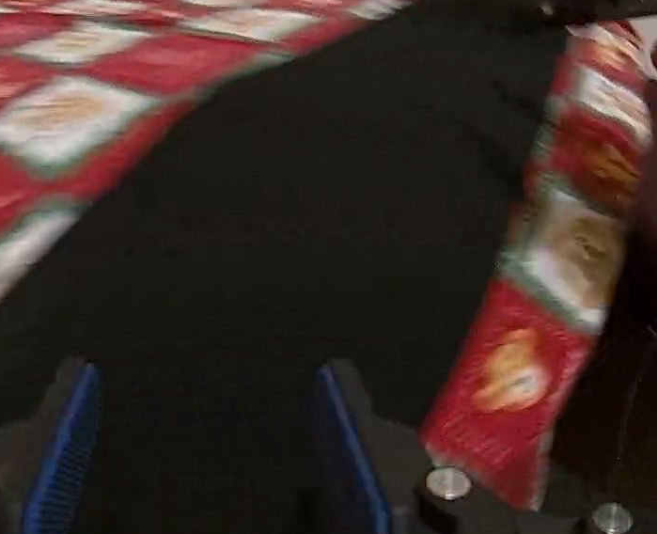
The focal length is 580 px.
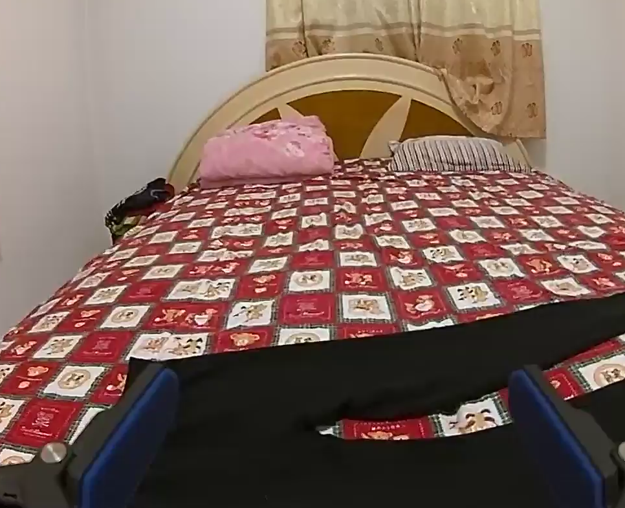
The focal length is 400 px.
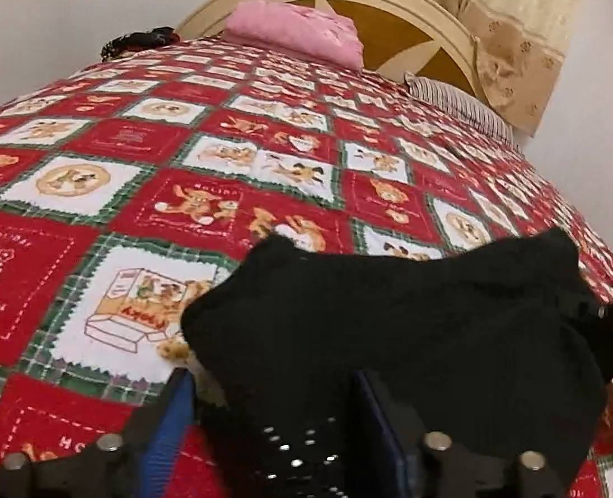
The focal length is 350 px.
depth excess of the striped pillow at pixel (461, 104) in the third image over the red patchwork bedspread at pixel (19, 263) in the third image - 115.0 cm.
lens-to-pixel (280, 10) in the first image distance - 41.8 cm.
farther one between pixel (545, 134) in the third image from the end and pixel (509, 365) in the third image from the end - Pixel (545, 134) in the third image from the end.
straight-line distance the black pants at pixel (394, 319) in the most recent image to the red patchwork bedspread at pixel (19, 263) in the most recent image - 17.3 cm.
